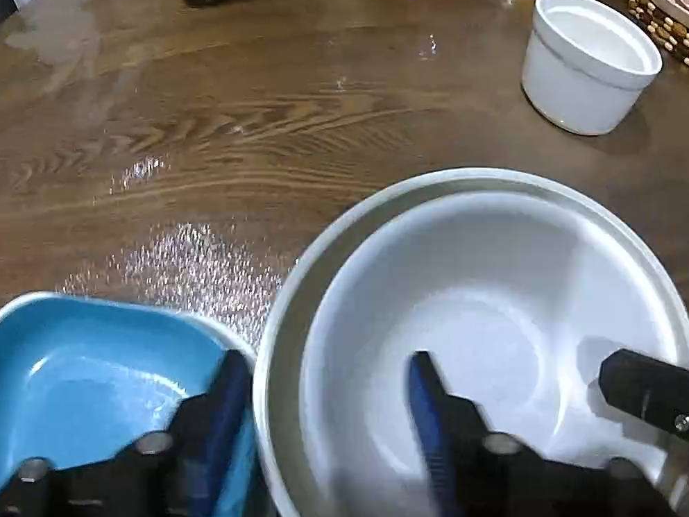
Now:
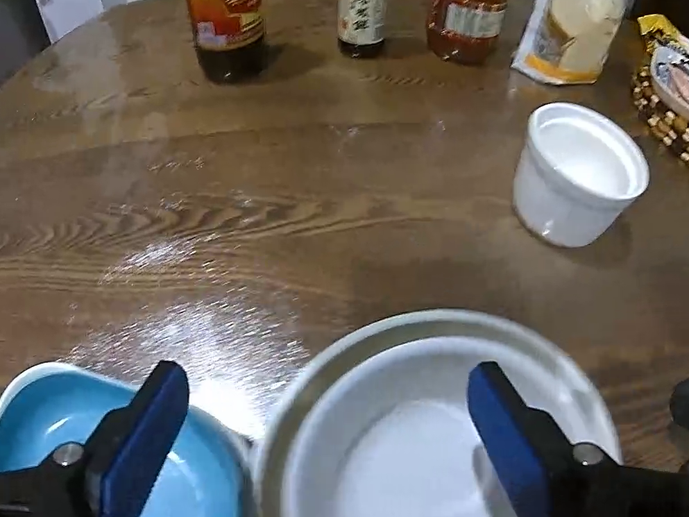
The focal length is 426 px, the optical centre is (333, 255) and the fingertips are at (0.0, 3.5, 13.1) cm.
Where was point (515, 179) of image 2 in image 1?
[524, 68]
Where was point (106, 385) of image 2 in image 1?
[90, 307]
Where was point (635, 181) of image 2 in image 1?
[649, 63]
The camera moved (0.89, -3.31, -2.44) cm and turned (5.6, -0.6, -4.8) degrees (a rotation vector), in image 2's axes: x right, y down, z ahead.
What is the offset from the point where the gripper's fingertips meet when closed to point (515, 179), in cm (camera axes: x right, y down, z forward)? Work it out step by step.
Same point in image 1: (524, 68)
Lens distortion: too large to triangulate
Estimated depth ≈ 26.2 cm
Right of the camera ≈ 12.1 cm
Down from the camera ≈ -5.1 cm
From the fingertips = (right, down, depth) - fingertips = (12.1, -5.1, 26.2) - (0.0, 3.5, 13.1) = (12.1, -8.6, 13.1) cm
Is that point where the fingertips would close? no
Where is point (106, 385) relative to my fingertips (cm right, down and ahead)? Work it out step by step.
Same point in image 1: (90, 307)
Lens distortion: too large to triangulate
Estimated depth ≈ 16.8 cm
Right of the camera ≈ -10.4 cm
Down from the camera ≈ 5.9 cm
From the fingertips = (right, down, depth) - fingertips = (-10.4, 5.9, 16.8) - (0.0, 3.5, 13.1) = (-10.4, 2.4, 3.7) cm
Is that point where the fingertips would close? no
